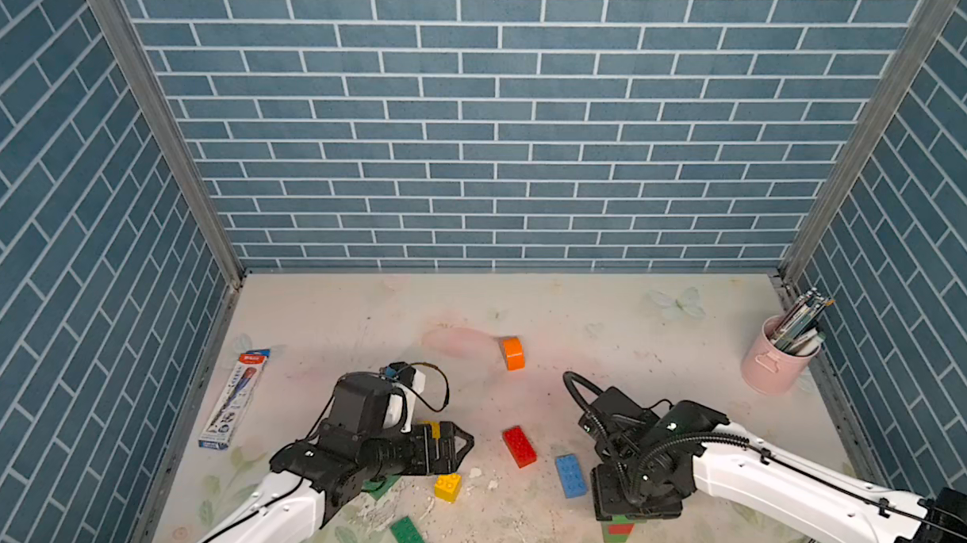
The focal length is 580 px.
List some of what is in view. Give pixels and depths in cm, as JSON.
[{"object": "pens in cup", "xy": [799, 331], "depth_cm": 98.6}, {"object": "red long lego brick", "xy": [519, 445], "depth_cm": 96.2}, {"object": "green long lego", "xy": [405, 532], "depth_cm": 87.3}, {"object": "yellow square lego", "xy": [447, 488], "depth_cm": 89.4}, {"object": "pink pen cup", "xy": [766, 367], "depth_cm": 99.8}, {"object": "green long lego", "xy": [379, 490], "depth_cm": 92.0}]
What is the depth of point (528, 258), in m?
1.248
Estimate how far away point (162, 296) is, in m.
1.015
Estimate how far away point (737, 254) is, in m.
1.255
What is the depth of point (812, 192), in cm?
113.2
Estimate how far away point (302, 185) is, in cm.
110.0
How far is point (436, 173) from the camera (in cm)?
108.0
